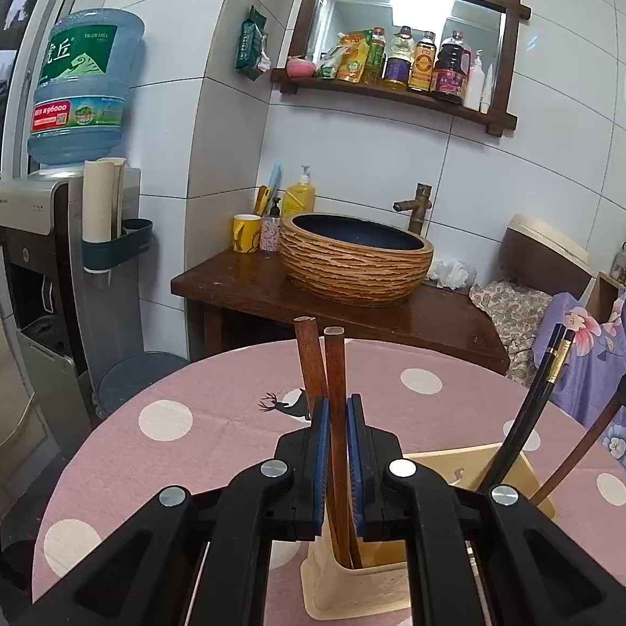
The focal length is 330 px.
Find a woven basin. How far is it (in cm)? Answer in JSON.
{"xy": [356, 257], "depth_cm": 64.0}
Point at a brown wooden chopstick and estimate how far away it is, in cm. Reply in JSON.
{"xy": [336, 369], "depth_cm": 11.8}
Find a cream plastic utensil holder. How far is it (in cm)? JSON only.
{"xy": [365, 589], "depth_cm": 13.2}
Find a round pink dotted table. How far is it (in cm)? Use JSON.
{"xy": [177, 444], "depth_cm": 32.1}
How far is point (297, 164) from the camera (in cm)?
97.8
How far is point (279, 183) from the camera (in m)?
1.011
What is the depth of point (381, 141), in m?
0.908
